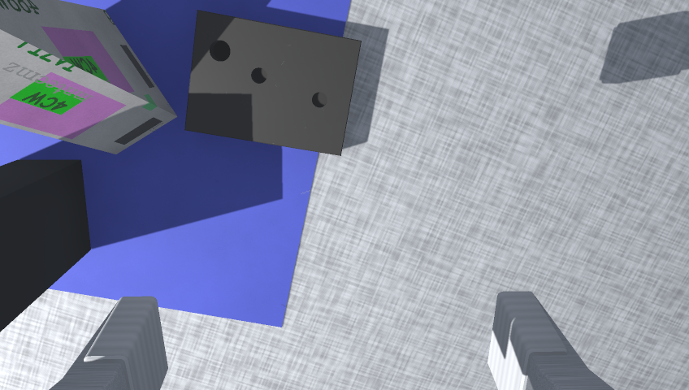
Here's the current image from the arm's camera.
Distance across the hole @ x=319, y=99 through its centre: 9 mm
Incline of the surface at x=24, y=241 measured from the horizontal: 90°
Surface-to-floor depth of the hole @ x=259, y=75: 6 mm
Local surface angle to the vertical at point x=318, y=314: 90°
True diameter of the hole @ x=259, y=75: 9 mm
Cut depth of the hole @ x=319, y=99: 4 mm
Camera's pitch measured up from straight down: 15°
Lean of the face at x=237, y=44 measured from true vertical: 90°
